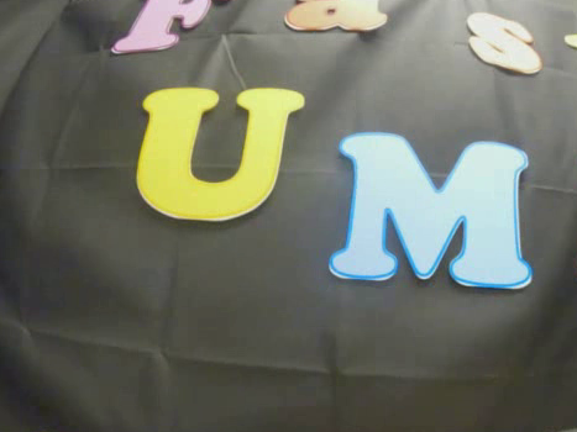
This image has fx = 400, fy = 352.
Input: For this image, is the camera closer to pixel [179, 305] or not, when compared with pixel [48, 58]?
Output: yes
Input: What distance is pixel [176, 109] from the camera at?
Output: It's about 89.2 centimeters away.
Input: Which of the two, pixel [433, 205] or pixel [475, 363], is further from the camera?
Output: That's pixel [433, 205].
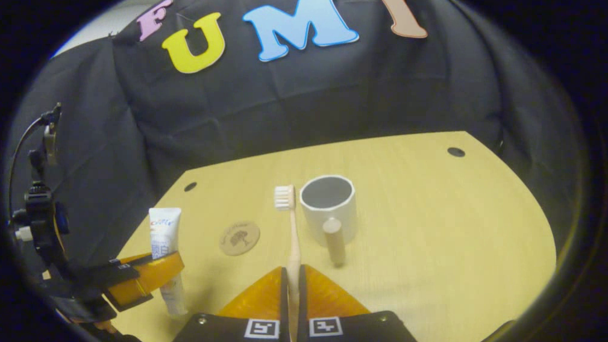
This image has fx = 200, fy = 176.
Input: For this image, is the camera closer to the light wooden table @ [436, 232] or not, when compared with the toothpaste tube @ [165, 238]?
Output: no
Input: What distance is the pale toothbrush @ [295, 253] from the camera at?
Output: It's about 13.6 centimeters away.
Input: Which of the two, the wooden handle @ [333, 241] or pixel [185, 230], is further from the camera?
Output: That's pixel [185, 230].
